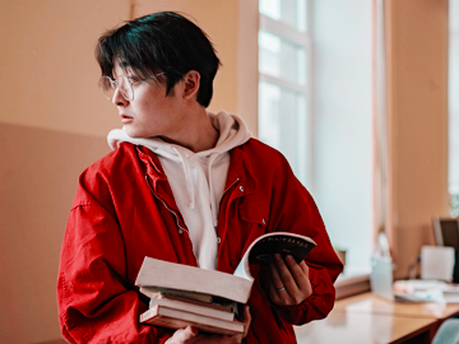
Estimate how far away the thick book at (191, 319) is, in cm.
89.7
